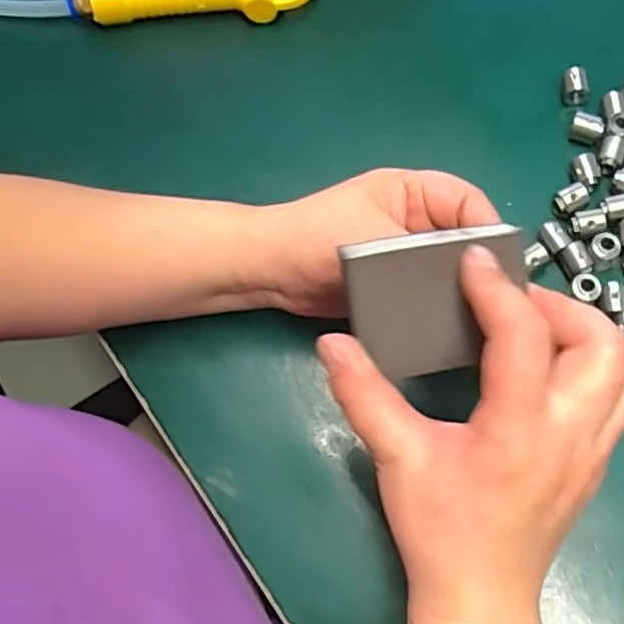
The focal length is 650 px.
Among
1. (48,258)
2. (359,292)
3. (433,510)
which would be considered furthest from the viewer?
(48,258)

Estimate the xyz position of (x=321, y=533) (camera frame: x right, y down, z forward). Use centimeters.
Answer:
(0.7, 11.1, 32.2)

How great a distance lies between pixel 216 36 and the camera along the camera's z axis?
46.2 cm

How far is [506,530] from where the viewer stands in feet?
0.69

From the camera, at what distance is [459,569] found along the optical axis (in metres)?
0.22

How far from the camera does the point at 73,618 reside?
24.4cm

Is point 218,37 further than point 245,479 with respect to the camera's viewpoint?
Yes

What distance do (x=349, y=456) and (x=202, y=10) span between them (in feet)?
1.00

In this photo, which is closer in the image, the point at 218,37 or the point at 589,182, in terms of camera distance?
the point at 589,182

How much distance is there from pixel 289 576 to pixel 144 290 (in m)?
0.15

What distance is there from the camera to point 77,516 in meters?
0.28

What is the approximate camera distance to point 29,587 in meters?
0.24

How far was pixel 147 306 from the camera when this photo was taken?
1.138 feet

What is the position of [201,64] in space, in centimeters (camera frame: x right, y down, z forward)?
(-6.4, -15.8, 46.5)

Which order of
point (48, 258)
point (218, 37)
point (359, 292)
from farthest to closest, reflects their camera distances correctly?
point (218, 37) > point (48, 258) > point (359, 292)

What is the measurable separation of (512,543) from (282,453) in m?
0.15

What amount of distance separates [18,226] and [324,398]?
0.523 feet

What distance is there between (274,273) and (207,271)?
3.4cm

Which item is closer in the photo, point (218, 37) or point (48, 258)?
point (48, 258)

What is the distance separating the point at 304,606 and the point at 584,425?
6.83 inches

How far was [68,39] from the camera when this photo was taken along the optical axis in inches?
18.71

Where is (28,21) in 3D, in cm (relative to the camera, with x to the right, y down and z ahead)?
(-16.8, -17.8, 47.3)

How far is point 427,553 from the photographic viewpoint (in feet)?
0.74
